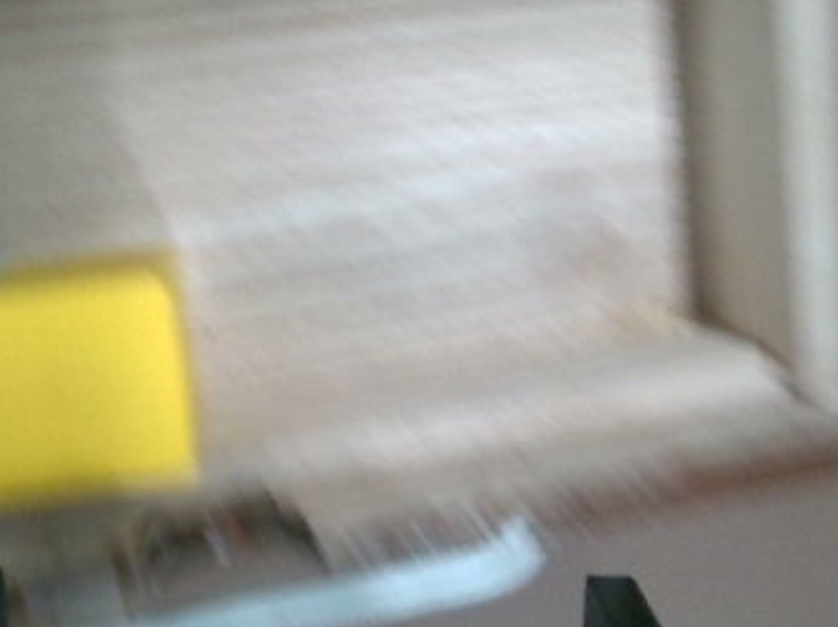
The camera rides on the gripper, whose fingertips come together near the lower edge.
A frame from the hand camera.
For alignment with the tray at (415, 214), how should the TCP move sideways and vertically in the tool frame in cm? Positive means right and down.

(2.5, -5.4)

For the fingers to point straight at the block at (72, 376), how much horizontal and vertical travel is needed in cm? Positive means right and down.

(-5.5, -2.3)

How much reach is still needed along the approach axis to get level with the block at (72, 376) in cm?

5.8

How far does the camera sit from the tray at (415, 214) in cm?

28.1

